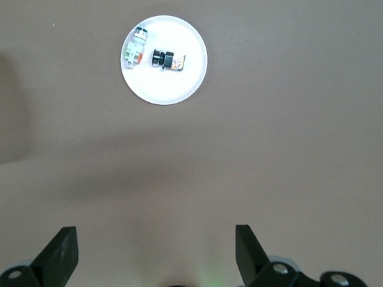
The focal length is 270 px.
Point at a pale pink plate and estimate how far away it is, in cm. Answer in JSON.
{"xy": [166, 92], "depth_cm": 59.8}
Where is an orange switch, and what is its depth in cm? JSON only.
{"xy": [167, 59], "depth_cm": 57.2}
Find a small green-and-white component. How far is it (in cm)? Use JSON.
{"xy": [135, 48], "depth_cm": 55.1}
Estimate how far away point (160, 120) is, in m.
0.61
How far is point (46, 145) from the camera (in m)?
0.63
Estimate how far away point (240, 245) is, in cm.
13.7
